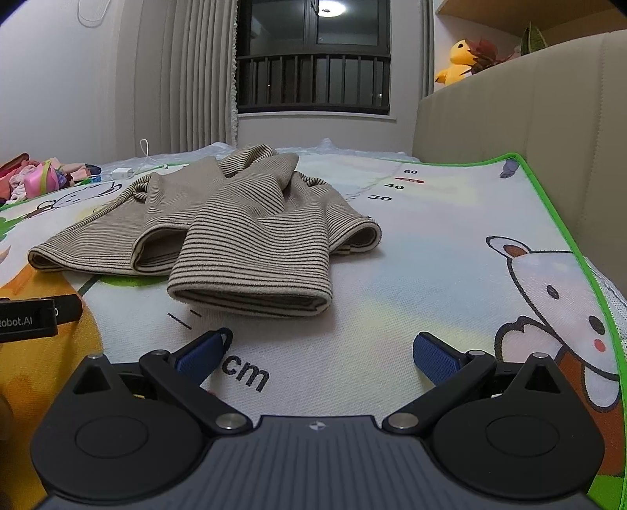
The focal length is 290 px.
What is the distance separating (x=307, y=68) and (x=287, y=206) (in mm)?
2407

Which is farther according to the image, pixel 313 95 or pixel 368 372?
pixel 313 95

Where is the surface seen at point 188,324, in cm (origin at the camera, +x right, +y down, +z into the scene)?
(-7.0, 3.1, 14.8)

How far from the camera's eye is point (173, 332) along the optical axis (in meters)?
0.142

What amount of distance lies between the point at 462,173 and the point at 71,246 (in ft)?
2.091

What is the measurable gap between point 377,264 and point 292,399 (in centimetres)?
11.6

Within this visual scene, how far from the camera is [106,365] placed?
0.067m

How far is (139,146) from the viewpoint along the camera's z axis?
1.815 m

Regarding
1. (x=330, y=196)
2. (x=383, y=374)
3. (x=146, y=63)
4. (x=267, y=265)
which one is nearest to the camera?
(x=383, y=374)

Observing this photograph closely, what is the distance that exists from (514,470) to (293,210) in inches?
8.35

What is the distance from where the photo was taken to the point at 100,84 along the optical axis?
1.236m

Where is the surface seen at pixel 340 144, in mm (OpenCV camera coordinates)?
(192, -983, 2174)

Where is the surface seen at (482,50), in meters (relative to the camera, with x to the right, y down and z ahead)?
(0.618, -0.810, 0.723)

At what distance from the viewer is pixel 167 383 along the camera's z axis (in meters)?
0.067

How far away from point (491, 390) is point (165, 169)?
93.3 cm

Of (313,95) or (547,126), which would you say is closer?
(547,126)

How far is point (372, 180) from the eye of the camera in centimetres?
49.9

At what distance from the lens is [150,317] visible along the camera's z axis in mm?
150

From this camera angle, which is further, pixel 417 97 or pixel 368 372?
pixel 417 97

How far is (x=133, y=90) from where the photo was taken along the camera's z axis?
156.8cm

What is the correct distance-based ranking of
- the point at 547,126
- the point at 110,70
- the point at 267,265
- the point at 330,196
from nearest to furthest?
the point at 267,265
the point at 330,196
the point at 547,126
the point at 110,70

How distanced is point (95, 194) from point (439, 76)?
1.437 m

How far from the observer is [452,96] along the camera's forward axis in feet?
2.513
